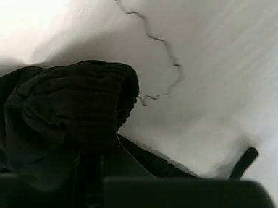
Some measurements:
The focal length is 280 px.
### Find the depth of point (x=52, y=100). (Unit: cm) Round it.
Approx. 11 cm.

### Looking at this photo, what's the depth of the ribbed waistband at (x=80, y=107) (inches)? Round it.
Approx. 4 in.

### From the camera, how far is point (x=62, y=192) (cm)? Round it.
Approx. 6 cm.

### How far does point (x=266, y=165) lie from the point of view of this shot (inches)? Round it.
Approx. 7 in.

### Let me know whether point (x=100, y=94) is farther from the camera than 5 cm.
Yes.

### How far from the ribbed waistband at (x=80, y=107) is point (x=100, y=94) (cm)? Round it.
Approx. 1 cm.

